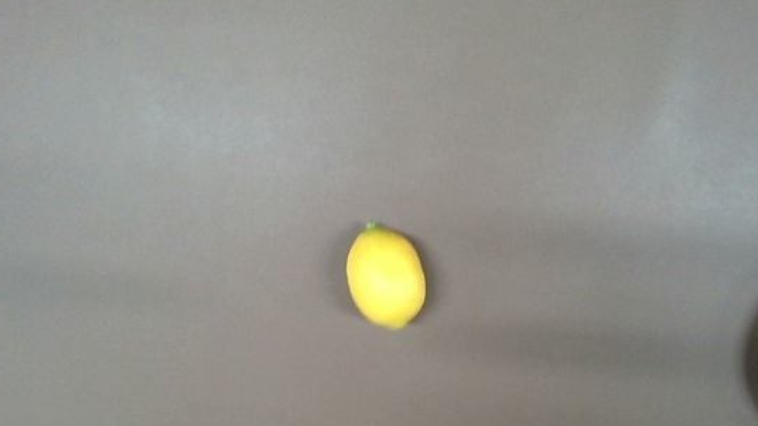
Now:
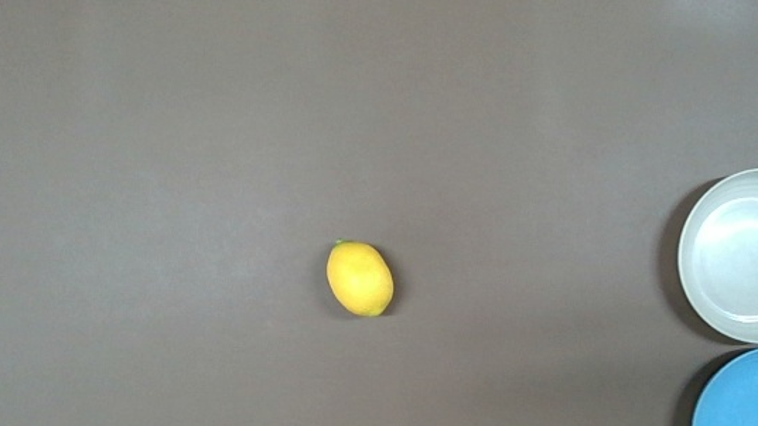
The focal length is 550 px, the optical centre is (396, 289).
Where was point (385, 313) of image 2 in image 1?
[409, 325]
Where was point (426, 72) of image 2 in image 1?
[530, 24]
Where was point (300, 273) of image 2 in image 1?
[315, 250]
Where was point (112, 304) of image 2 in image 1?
[81, 239]
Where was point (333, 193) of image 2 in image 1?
[375, 159]
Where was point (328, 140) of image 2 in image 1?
[383, 89]
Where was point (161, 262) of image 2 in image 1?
[148, 200]
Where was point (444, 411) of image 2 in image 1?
out of view
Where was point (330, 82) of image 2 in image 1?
[401, 10]
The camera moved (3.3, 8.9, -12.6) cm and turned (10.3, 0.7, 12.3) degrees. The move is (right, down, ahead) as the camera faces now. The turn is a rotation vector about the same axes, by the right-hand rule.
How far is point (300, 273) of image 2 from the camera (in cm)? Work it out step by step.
In image 1: (315, 250)
Lens distortion: small
Without the rotation = (315, 250) rotated by (-10.3, -0.7, -12.3) degrees = (312, 368)
Shift in y = 368 - 273 = 95 px
Pixels from centre = 368 - 289 = 79 px
Depth = (focal length * move down - pixels from centre * move ahead) / shift = (550 * 8.9 - 79 * (-12.6)) / 95 = (4895 - (-995.4)) / 95 = 5890.4 / 95 = 62.0 cm
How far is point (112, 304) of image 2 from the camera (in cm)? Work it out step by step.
In image 1: (81, 239)
Lens distortion: small
Without the rotation = (81, 239) rotated by (-10.3, -0.7, -12.3) degrees = (76, 408)
Shift in y = 408 - 304 = 104 px
Pixels from centre = 408 - 289 = 119 px
Depth = (focal length * move down - pixels from centre * move ahead) / shift = (550 * 8.9 - 119 * (-12.6)) / 104 = (4895 - (-1499.4)) / 104 = 6394.4 / 104 = 61.5 cm
